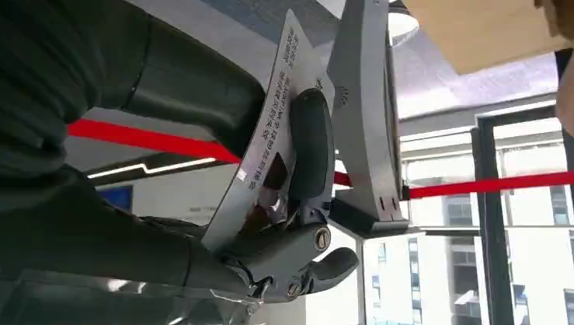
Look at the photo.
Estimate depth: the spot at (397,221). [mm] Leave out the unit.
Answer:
1216
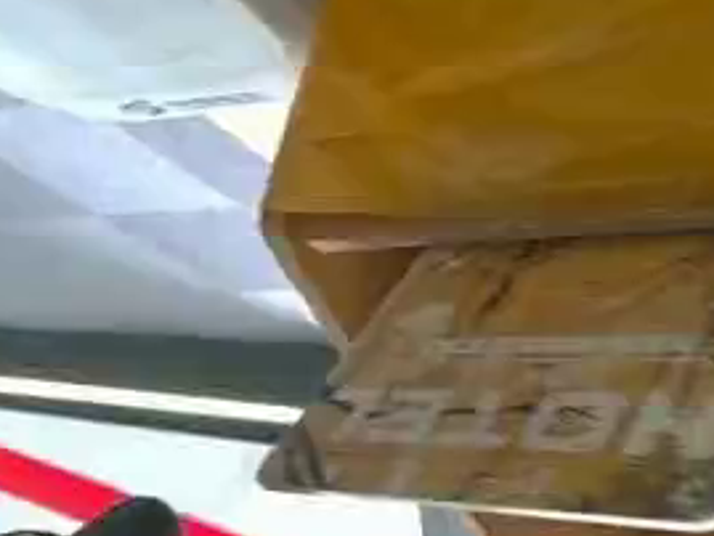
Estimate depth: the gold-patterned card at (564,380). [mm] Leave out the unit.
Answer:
115
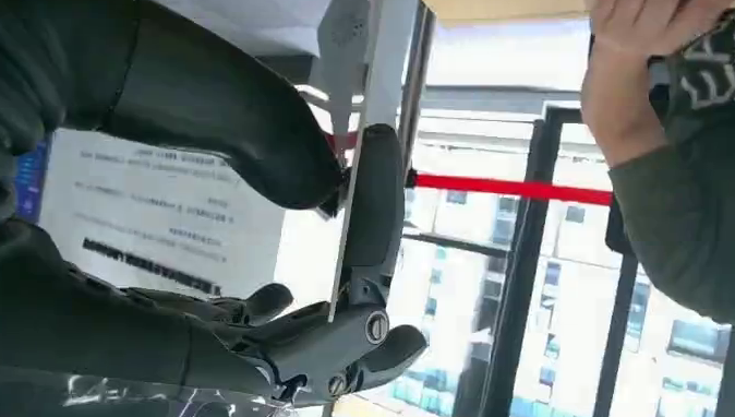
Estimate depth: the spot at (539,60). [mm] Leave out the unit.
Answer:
2620
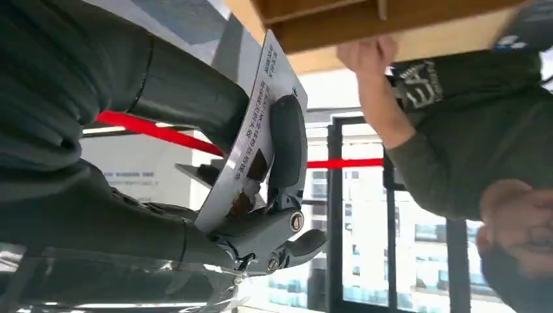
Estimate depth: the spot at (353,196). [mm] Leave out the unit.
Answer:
3378
